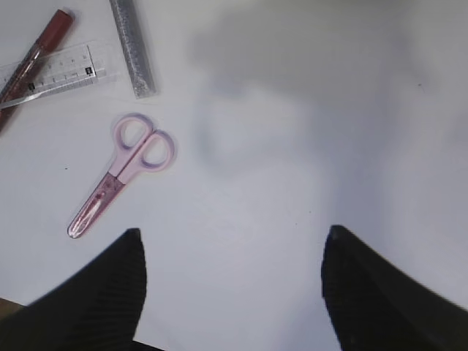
> Suppose a robot drags the pink scissors @ <129, 164> a little to the left. Relative to the image, is that toward the centre or away from the centre? Return JSON.
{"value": "away from the centre"}
> Relative to the pink scissors @ <129, 164>, is steering to the left a move toward or away from it? Return JSON.
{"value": "toward"}
